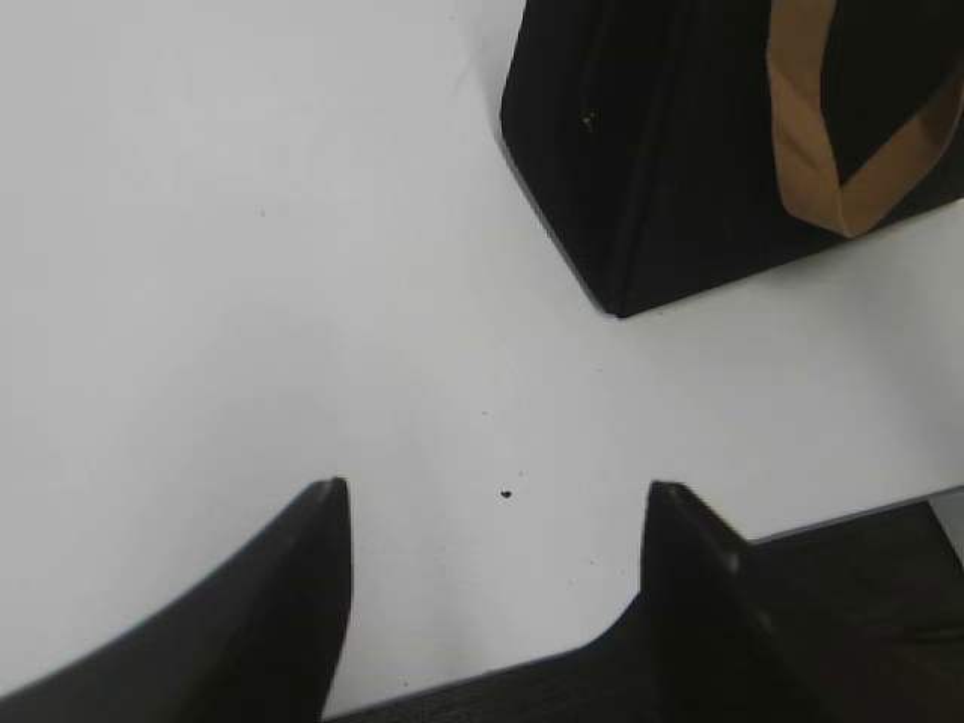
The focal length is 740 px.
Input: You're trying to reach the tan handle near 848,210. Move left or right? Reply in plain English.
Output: right
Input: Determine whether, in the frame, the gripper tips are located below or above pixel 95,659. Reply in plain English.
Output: The gripper tips appear above pixel 95,659 in the frame.
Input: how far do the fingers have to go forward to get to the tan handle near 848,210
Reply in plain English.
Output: That'd be 269 millimetres.
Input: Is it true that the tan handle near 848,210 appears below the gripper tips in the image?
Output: No.
